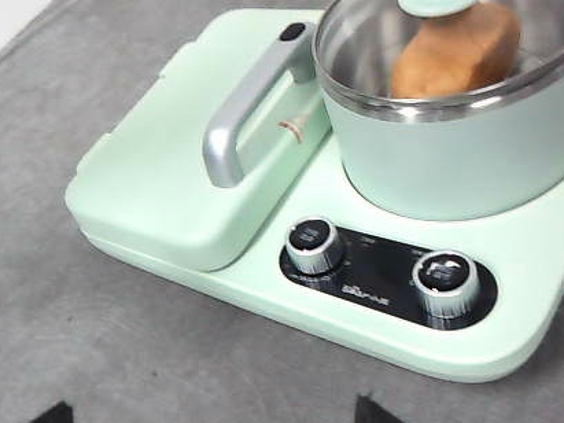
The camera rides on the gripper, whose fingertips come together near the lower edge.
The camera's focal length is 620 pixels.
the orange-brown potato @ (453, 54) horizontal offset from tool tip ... 0.136 m to the right.
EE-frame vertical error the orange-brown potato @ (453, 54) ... 0.060 m up.
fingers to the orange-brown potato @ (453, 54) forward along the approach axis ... 0.265 m.
